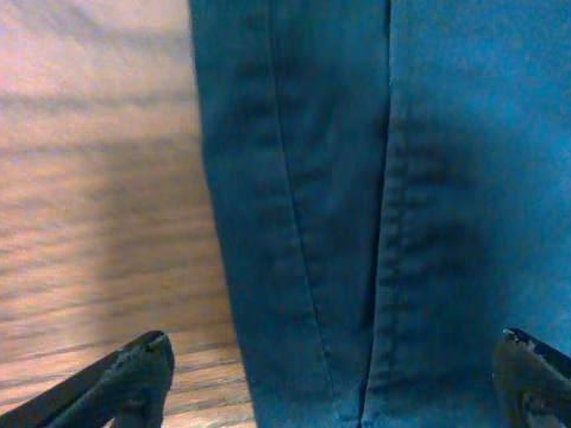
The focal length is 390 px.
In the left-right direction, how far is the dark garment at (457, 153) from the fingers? 1.6 in to the right to line up with the dark garment at (457, 153).
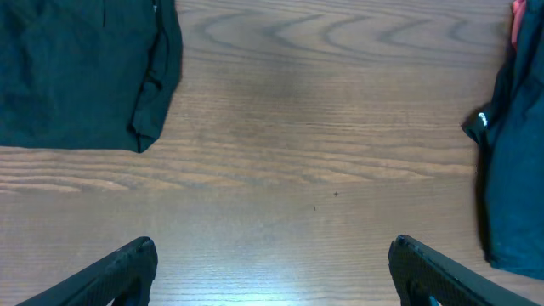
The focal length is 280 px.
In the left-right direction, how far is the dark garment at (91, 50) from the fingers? 9.9 in to the left to line up with the dark garment at (91, 50).
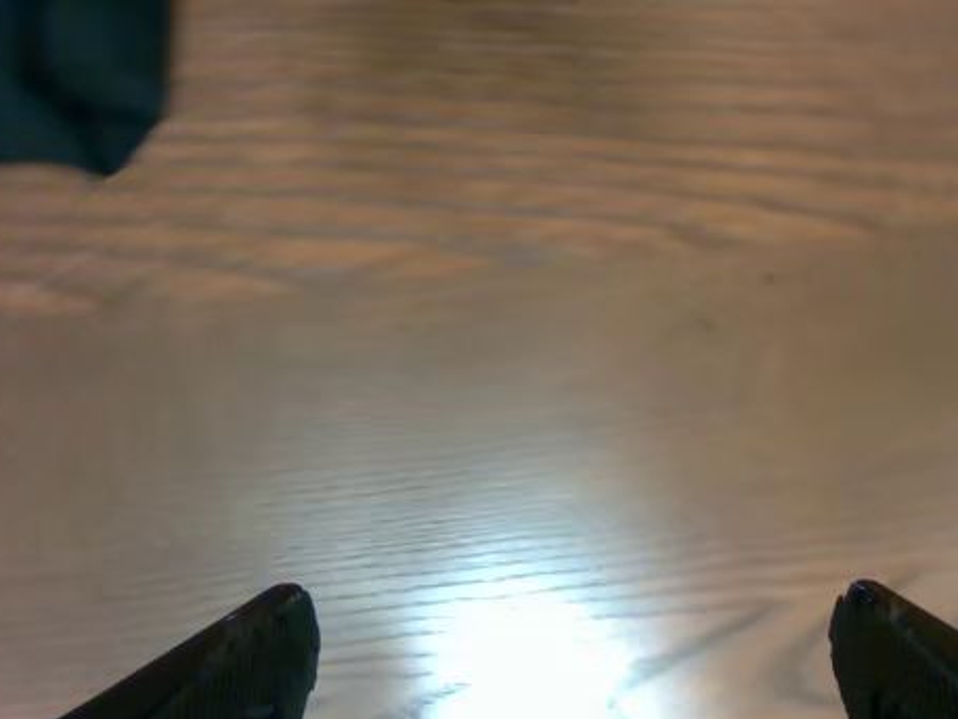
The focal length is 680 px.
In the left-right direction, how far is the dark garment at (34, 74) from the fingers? 7.1 in to the left to line up with the dark garment at (34, 74).
